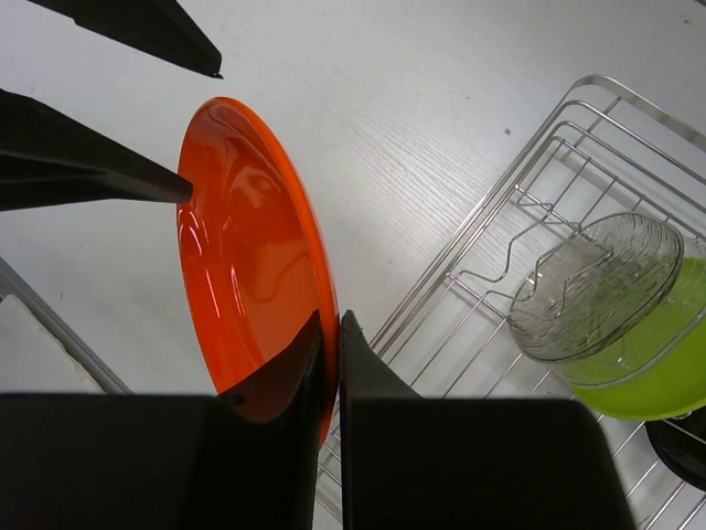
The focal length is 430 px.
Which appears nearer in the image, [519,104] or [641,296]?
[641,296]

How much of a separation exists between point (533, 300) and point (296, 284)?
0.292 meters

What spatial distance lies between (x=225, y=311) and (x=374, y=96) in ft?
1.086

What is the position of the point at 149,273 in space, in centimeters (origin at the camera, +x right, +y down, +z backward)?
(-23.2, 0.2, -48.9)

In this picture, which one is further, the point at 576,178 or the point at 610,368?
the point at 576,178

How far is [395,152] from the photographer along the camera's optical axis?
0.458 meters

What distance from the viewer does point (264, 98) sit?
48.4cm

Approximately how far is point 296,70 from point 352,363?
46.2 centimetres

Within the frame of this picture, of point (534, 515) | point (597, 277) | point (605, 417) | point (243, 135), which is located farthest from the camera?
point (605, 417)

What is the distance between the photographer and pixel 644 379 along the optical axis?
31.6 centimetres

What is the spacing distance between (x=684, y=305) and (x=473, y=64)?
0.307 metres

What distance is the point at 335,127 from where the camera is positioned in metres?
0.469

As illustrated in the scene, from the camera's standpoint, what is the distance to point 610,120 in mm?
425

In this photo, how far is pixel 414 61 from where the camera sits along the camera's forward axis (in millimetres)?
462

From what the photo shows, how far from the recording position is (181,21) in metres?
0.165

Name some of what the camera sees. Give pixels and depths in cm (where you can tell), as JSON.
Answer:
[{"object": "black plate", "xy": [682, 452], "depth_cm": 33.5}, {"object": "orange plate", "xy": [243, 266], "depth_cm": 21.1}, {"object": "clear plate", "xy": [596, 287]}]

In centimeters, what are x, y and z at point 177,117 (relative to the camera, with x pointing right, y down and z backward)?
(-20.5, -17.9, -49.8)

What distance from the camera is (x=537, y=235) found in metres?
0.430
